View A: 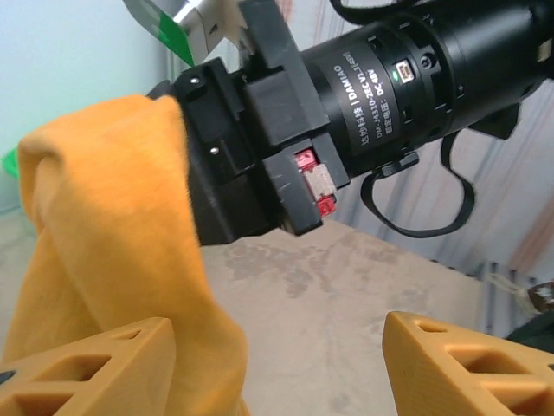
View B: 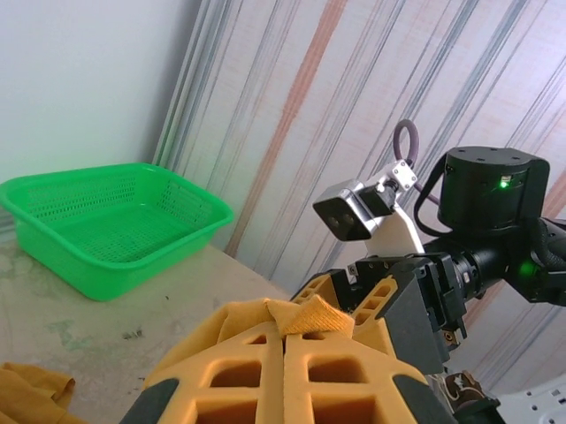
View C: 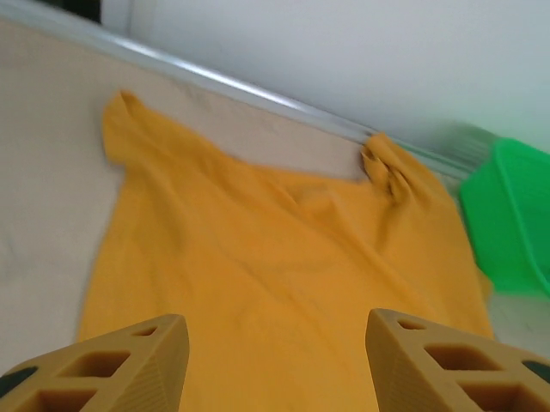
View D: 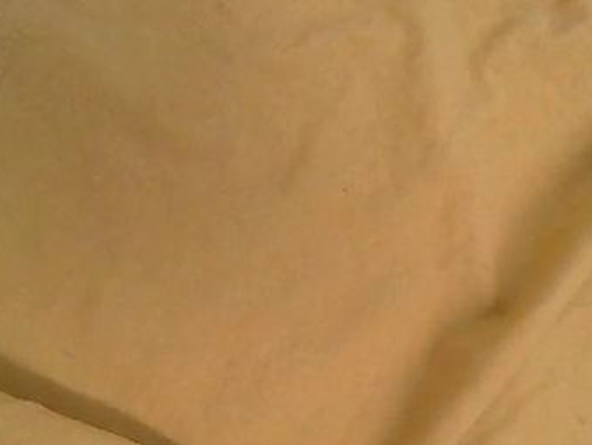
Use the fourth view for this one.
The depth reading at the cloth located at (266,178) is 22cm.
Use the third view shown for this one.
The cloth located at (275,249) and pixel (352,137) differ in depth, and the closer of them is the cloth located at (275,249).
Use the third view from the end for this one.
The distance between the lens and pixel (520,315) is 66cm.
